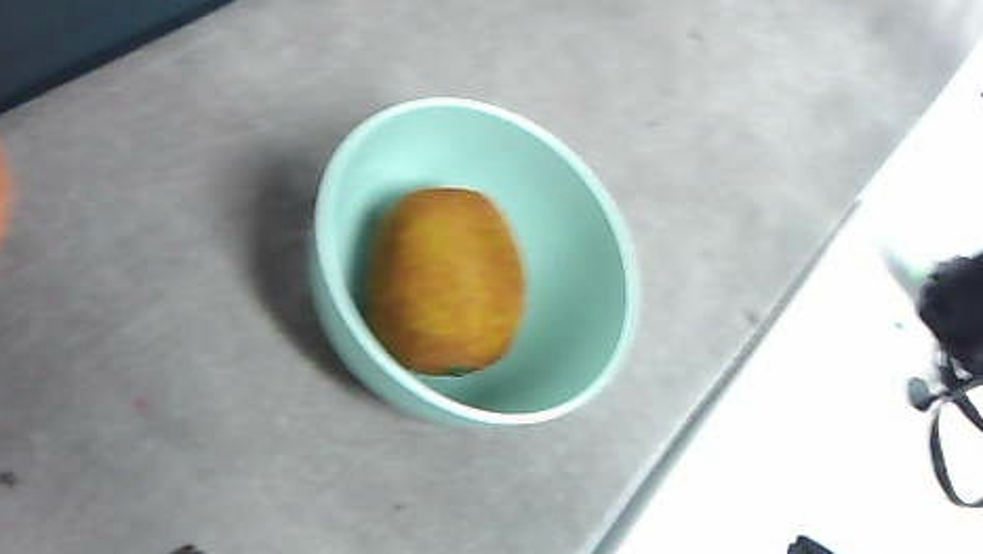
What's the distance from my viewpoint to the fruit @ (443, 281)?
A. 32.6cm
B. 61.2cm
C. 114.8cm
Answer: A
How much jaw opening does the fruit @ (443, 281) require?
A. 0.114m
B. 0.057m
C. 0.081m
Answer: B
